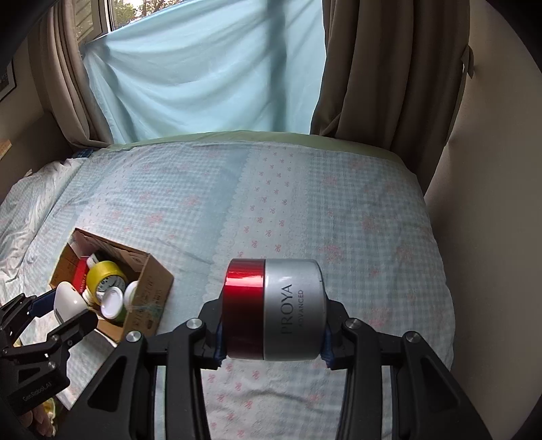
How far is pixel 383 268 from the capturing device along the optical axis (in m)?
0.362

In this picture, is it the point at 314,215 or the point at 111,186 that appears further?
the point at 111,186

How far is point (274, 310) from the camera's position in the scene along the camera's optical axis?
0.245ft

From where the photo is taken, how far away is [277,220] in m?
0.447

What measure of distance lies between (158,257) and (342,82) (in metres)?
0.694

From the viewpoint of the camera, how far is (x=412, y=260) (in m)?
0.367

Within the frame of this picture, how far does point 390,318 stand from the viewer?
11.98 inches

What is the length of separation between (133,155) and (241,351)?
2.899 feet

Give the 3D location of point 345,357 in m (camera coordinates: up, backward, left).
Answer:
(-0.046, -0.062, -0.027)

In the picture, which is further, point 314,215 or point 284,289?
point 314,215

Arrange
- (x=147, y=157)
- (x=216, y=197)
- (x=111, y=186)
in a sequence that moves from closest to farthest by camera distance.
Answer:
(x=216, y=197)
(x=111, y=186)
(x=147, y=157)

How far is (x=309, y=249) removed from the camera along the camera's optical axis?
15.86 inches

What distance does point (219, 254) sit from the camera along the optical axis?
1.343 ft

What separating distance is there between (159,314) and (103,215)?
41.6cm

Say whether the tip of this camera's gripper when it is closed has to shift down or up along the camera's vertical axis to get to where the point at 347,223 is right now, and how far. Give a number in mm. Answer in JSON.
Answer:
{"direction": "up", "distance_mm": 52}

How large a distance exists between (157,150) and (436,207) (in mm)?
1059

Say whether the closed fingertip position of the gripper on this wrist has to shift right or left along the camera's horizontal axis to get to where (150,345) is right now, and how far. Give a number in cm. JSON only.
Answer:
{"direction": "left", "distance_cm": 4.9}

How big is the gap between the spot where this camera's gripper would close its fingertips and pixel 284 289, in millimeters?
52

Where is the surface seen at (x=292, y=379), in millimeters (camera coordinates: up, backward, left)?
(-237, -269, -34)

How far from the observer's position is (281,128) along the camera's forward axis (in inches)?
34.25

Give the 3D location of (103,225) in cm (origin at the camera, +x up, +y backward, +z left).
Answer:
(1.8, -47.6, 50.4)

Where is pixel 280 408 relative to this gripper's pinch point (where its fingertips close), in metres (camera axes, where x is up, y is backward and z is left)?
(-0.244, -0.110, -0.014)

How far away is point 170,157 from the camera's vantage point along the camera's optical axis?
2.038 ft

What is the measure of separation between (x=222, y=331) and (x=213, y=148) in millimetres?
650

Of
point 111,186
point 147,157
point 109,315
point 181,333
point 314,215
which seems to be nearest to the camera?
point 181,333

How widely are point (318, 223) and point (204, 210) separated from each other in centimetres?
26.6

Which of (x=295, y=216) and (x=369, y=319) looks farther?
(x=295, y=216)
